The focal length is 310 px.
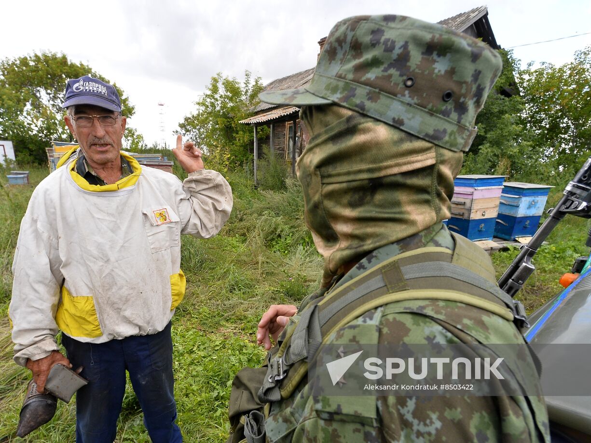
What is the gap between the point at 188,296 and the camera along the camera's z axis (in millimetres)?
4648

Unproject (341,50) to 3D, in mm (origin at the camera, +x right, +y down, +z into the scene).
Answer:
(136, -512, 947)

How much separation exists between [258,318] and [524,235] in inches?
224

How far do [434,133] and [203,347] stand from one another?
11.7 ft

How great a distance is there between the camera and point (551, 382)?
1303 millimetres

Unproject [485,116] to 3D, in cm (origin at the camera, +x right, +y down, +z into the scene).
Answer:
(649, -360, 1104)

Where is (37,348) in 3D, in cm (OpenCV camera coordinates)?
(-144, 71, 169)

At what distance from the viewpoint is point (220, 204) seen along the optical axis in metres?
2.32

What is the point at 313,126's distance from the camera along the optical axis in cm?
98

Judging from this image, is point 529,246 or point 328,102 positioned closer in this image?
point 328,102

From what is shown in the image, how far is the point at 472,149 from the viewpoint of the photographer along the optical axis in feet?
36.0

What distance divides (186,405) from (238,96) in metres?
15.1

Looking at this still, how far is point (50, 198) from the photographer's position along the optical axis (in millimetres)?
1760

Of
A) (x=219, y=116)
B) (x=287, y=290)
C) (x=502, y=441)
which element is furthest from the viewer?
(x=219, y=116)

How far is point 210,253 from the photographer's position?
5.72 metres

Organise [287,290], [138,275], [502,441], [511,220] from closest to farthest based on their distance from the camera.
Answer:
[502,441] → [138,275] → [287,290] → [511,220]

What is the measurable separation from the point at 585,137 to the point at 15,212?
66.1 feet

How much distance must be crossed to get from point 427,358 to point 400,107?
0.62 meters

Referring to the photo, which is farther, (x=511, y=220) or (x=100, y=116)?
(x=511, y=220)

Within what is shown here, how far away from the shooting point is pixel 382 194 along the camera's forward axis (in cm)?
87

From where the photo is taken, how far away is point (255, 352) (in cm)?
353

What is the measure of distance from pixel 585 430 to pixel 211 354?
3.18m

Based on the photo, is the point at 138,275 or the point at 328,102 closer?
the point at 328,102
